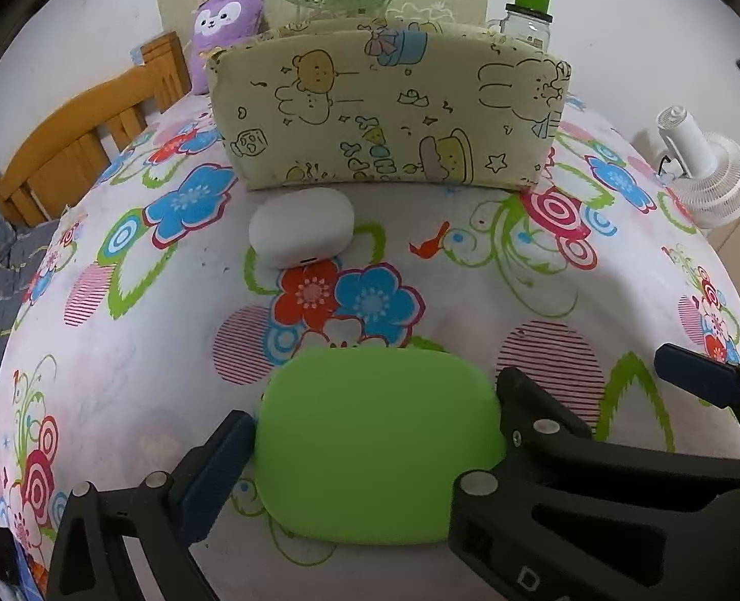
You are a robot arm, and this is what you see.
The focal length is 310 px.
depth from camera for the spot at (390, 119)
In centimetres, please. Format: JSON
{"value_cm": 14.6}
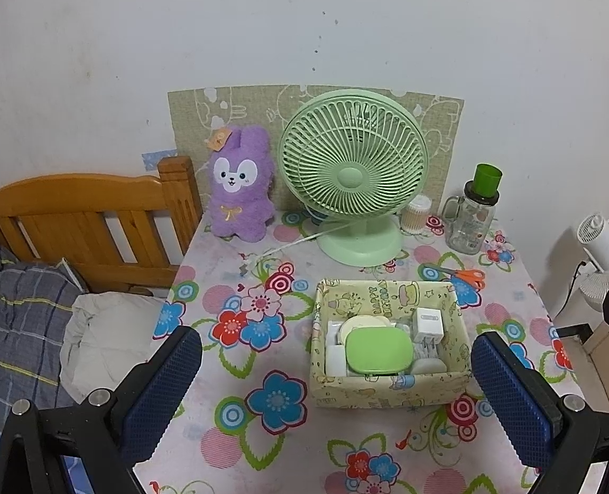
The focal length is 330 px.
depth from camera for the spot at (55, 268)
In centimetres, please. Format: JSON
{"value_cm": 80.9}
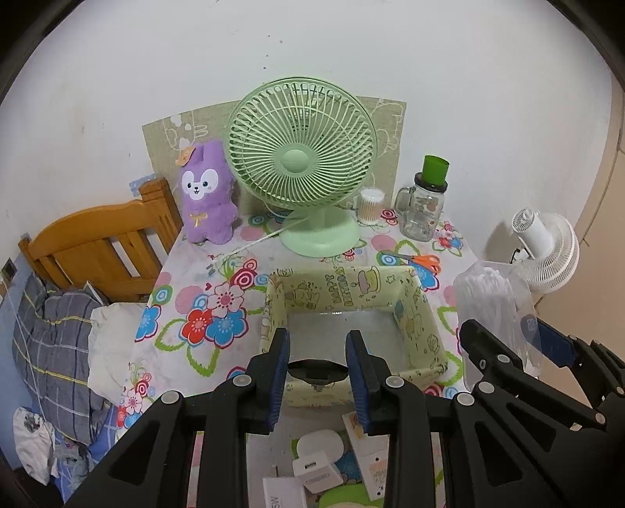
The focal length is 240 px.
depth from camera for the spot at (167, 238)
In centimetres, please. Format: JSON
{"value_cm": 55.0}
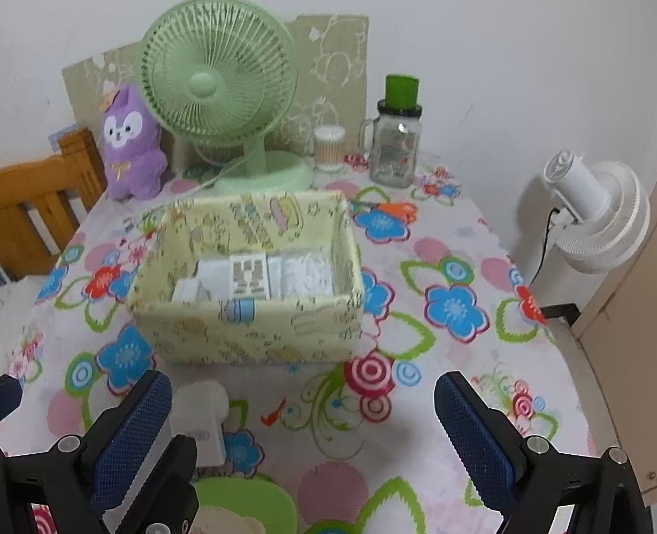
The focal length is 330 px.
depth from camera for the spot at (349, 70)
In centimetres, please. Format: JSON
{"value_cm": 52.8}
